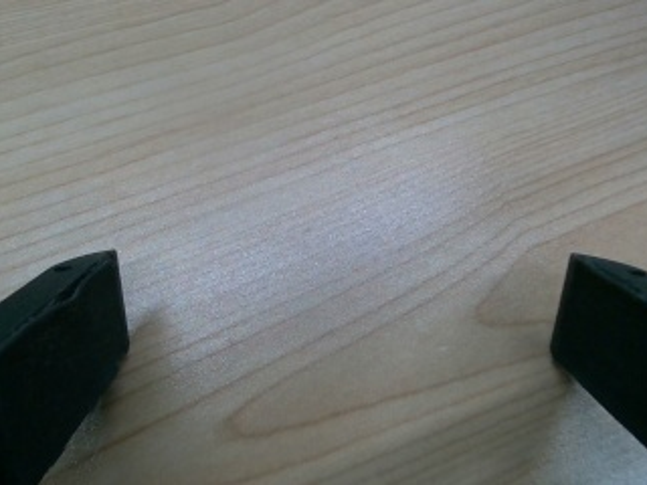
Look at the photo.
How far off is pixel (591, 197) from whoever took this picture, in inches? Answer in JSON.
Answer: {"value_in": 4.7}
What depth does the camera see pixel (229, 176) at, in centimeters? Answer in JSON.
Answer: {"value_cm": 11.5}
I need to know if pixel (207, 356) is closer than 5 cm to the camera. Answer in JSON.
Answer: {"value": false}
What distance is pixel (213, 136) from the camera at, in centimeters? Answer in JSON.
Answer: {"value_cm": 12.1}
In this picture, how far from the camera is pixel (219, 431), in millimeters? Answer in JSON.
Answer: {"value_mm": 88}
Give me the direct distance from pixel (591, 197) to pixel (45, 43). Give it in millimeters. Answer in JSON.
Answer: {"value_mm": 167}
